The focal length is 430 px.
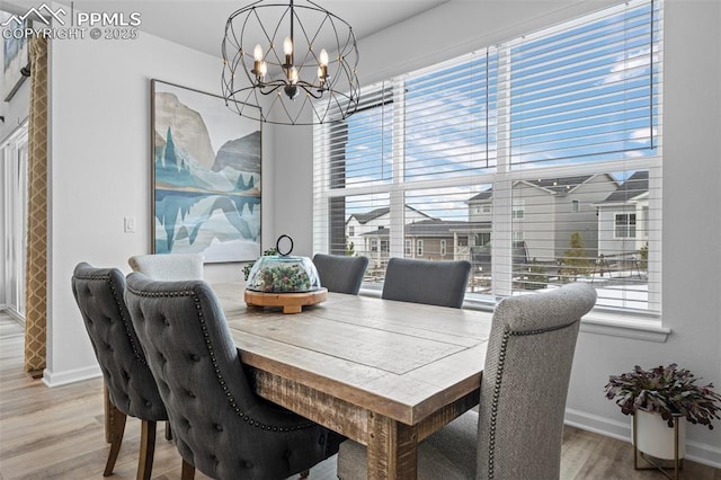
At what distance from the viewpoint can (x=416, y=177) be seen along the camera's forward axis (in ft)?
10.8

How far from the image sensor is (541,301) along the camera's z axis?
1.05 m

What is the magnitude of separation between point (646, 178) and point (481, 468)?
6.23 ft

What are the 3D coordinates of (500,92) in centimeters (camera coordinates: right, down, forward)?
(90, -95, 278)

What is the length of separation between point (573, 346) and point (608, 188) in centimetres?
148

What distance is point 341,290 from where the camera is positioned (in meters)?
2.72

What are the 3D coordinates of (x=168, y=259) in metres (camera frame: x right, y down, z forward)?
(-1.18, 0.12, 2.66)

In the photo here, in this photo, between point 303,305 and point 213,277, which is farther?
point 213,277

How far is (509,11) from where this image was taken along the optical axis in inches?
106

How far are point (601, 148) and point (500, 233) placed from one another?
2.48 feet

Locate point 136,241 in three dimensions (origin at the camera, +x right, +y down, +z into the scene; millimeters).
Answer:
(-1788, 14, 3453)

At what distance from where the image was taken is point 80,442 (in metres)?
2.23

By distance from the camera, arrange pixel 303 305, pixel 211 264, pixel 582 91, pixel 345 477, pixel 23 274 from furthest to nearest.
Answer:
pixel 23 274, pixel 211 264, pixel 582 91, pixel 303 305, pixel 345 477

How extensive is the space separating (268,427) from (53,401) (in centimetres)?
228

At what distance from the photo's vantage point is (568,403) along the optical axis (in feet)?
8.16

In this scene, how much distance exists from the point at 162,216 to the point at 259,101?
1.59 meters

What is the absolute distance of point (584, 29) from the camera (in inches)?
96.9

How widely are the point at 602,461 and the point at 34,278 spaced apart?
390 centimetres

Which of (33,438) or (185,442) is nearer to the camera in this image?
(185,442)

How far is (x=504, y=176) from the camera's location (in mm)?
2779

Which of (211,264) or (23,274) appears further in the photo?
(23,274)

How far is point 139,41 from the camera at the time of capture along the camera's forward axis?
11.3ft

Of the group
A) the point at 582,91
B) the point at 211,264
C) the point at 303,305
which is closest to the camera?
the point at 303,305
